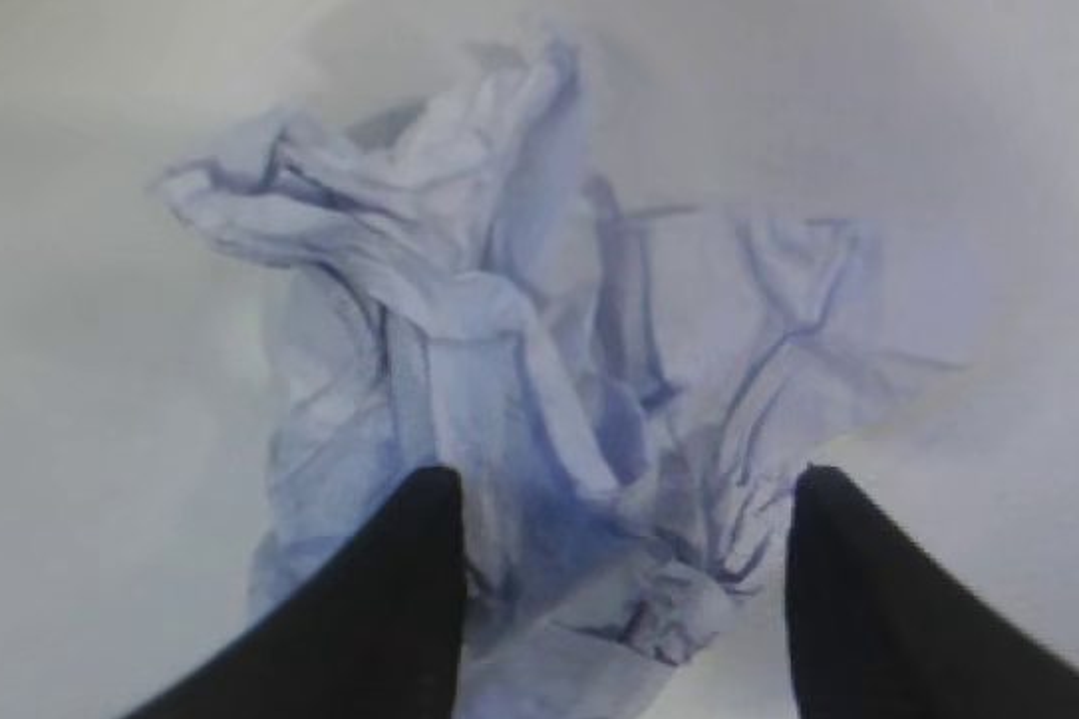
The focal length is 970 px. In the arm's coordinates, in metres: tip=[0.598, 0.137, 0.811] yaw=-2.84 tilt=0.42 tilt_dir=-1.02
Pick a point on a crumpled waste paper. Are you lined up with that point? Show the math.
Crumpled waste paper: pixel (551, 336)
Where the gripper would land: (631, 528)
Offset right in the picture ≈ -0.011 m
Offset up in the picture ≈ 0.025 m
Picture right, in the arm's axes = (cos(yaw), sin(yaw)) = (cos(-2.84), sin(-2.84)) = (-0.955, -0.297)
Picture up, in the arm's axes = (-sin(yaw), cos(yaw)) = (0.297, -0.955)
Move = offset right * picture right + offset up * picture up = -0.011 * (-0.955, -0.297) + 0.025 * (0.297, -0.955) = (0.018, -0.021) m
Goal = tip + move = (0.598, 0.137) + (0.018, -0.021) = (0.616, 0.116) m
Length of the move = sqrt(0.018^2 + (-0.021)^2) = 0.028 m
Lined up (within 0.02 m)? 0.028 >= 0.02, so no
